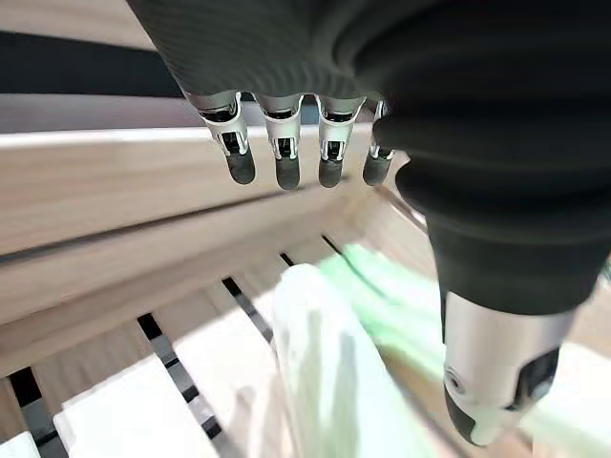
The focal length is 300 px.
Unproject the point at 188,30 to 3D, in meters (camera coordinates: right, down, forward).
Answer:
(-0.027, -0.046, 0.063)

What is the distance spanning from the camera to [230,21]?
0.198ft

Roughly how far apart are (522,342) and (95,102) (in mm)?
236

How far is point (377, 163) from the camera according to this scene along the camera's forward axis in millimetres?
162

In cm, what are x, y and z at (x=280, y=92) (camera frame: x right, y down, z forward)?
(-0.9, -4.4, 8.4)

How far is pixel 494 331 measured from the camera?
0.221 ft

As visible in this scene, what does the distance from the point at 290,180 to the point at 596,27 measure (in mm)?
149

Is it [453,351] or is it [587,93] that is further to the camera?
[453,351]

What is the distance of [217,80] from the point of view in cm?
8.0

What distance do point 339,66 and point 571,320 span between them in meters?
0.073

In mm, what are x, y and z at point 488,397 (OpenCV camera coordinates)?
(44, 38, 76)

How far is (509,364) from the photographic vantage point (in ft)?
0.228

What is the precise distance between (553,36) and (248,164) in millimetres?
142

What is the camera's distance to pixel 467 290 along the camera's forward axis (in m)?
0.066

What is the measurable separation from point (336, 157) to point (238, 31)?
0.358ft

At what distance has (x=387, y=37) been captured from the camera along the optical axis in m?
0.049

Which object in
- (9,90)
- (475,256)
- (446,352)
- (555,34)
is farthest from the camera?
(9,90)

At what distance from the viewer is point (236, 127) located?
135 millimetres

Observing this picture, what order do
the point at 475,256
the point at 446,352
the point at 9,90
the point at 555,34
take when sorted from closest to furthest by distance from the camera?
the point at 555,34 → the point at 475,256 → the point at 446,352 → the point at 9,90

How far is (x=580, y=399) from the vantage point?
208 mm

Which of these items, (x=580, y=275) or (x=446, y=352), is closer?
(x=580, y=275)

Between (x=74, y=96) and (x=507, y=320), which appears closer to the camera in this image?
(x=507, y=320)
